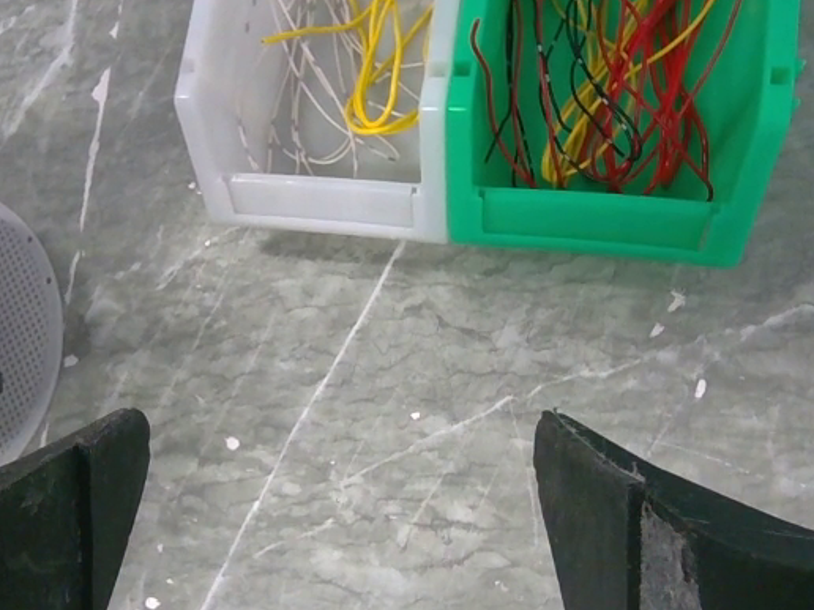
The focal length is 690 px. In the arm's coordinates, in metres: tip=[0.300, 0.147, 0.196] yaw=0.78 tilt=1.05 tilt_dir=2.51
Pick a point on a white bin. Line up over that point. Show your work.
White bin: pixel (379, 199)
Where the gripper would land: (458, 439)
Gap right in the picture ≈ -0.027 m
Gap up in the picture ≈ 0.105 m
Picture right, in the arm's axes = (cos(yaw), sin(yaw)) = (cos(0.78), sin(0.78)) = (0.711, 0.703)
Picture up, in the arm's axes = (-sin(yaw), cos(yaw)) = (-0.703, 0.711)
Move = gap right · picture right + gap up · picture up = -0.027 · (0.711, 0.703) + 0.105 · (-0.703, 0.711) = (-0.093, 0.056) m
Goal = tip + move = (0.300, 0.147) + (-0.093, 0.056) = (0.207, 0.203) m
Distance to move = √((-0.093)² + 0.056²) = 0.109 m
Lined up before moving (within 0.02 m)? 0.109 ≥ 0.02, so no
